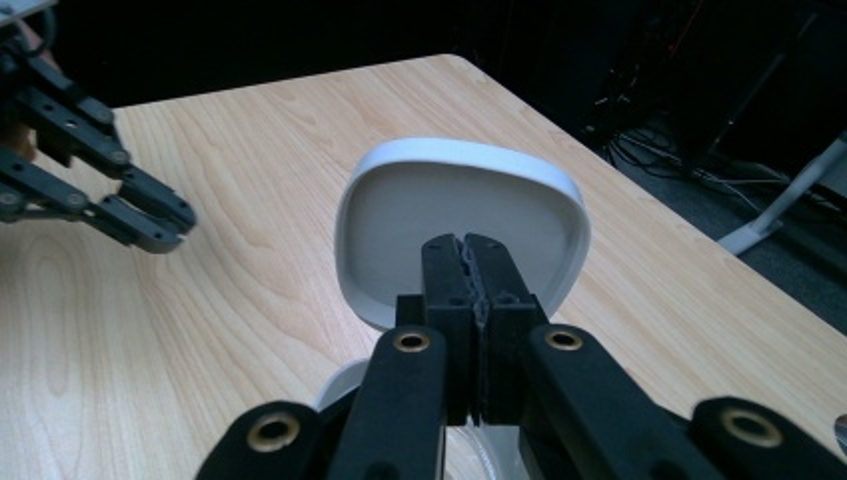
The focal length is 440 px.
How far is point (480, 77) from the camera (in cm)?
54.7
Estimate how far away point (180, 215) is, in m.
0.233
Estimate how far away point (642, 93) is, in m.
1.746
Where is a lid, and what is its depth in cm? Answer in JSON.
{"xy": [434, 187], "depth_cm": 10.5}
